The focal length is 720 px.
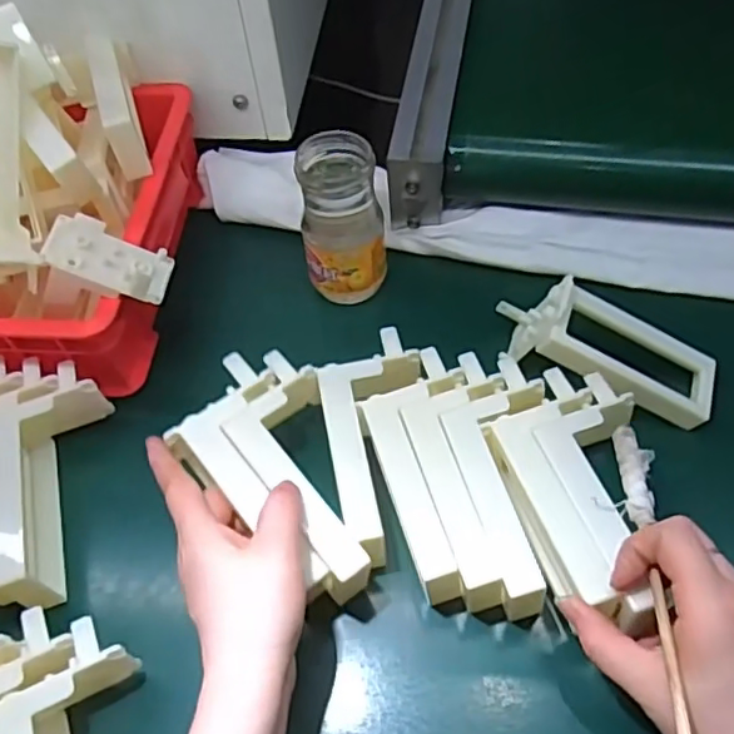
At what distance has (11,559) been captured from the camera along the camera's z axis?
412 mm

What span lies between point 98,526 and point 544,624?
0.288m

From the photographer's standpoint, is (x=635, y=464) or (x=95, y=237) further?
(x=95, y=237)

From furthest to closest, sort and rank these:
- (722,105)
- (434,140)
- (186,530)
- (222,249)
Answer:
(722,105) → (222,249) → (434,140) → (186,530)

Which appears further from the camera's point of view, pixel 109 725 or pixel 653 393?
pixel 653 393

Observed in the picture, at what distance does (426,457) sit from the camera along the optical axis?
16.87 inches

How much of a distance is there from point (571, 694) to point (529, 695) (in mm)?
23

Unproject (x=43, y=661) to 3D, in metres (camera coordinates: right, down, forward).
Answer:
(-0.169, 0.154, 0.374)

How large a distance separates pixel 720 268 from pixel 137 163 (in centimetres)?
44.1

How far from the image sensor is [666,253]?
0.546 metres

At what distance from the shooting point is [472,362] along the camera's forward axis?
460mm

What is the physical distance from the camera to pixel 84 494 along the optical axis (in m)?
0.481

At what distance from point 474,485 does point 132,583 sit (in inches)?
8.69

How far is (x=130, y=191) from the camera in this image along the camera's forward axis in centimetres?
54.6

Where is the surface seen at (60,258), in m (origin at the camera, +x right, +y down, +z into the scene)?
(-0.191, -0.068, 0.447)

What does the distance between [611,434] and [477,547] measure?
0.108m

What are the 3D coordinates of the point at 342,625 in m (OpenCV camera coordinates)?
(-0.014, 0.152, 0.421)

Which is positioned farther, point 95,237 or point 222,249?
point 222,249

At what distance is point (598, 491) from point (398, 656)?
0.148 meters

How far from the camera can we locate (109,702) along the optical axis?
16.13 inches

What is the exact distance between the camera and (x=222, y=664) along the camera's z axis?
0.332 metres

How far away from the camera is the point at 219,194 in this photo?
2.007 feet

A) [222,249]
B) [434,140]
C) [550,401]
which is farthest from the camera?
[222,249]
